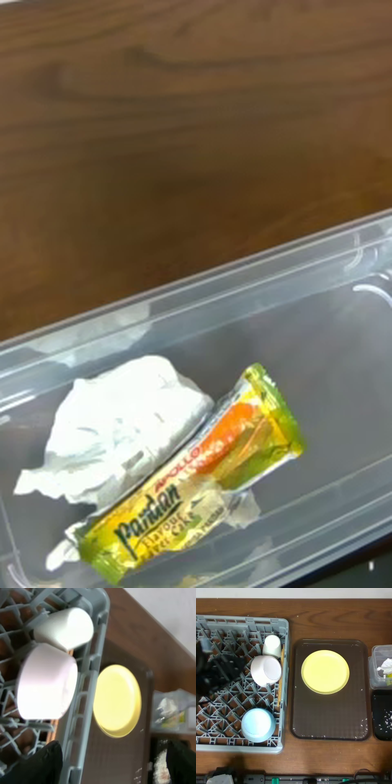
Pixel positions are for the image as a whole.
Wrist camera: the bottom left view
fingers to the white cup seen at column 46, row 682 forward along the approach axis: 0.132m.
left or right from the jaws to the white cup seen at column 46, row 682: Left.
